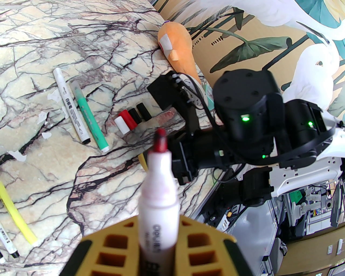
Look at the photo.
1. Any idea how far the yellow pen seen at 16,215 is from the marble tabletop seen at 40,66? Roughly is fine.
It's about 25 cm.
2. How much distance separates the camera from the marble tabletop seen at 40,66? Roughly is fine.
25 cm from the camera.
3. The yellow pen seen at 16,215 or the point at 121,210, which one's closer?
Going with the yellow pen seen at 16,215.
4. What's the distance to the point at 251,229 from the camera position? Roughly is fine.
It's about 49 cm away.
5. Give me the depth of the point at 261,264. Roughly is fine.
Looks like 48 cm.
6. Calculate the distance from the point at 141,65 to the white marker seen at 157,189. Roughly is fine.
Around 41 cm, point to point.
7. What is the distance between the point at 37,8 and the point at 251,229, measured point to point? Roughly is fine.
Somewhere around 92 cm.
